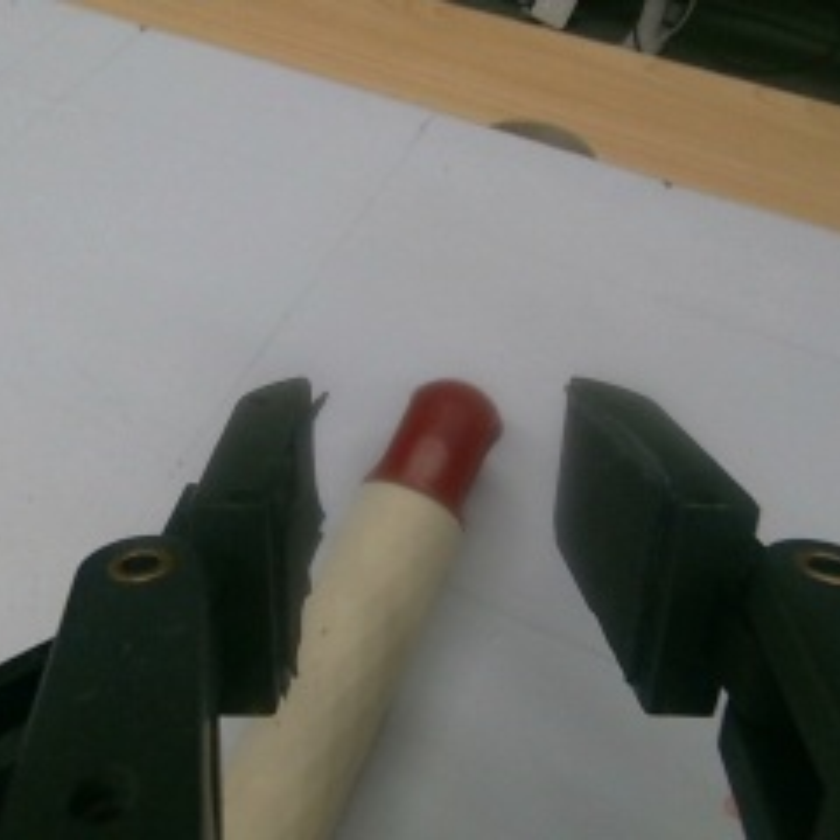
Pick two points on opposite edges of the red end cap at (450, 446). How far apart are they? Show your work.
Real size ~ 1.8 cm
Opposite edges: (402, 423), (481, 461)
Apparent size = sqrt((481 - 402)**2 + (461 - 423)**2) = 88 px
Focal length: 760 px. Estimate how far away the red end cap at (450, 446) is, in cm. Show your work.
Distance from the camera = focal length * real size / apparent size = 760 * 1.8 / 88 = 15.5 cm
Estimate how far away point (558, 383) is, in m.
0.20
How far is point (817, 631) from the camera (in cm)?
6.2
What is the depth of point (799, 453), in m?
0.18
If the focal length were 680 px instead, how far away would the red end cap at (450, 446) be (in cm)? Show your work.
Distance from the camera = focal length * real size / apparent size = 680 * 1.8 / 88 = 13.9 cm
